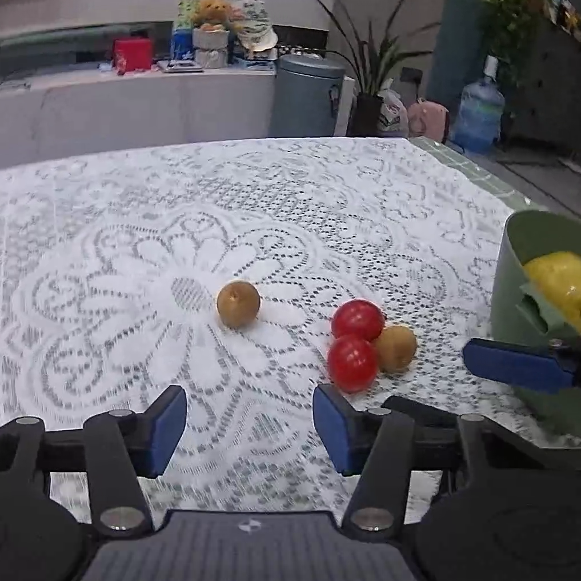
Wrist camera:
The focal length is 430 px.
If one sentence says the green bowl seen at (x=524, y=317) is not left of centre and another says the green bowl seen at (x=524, y=317) is not right of centre, which sentence is correct, the second or the first?
the first

If the hand sits mid-frame, which side of it, right or left, has less room to spare because of the green bowl seen at (x=524, y=317)?
right

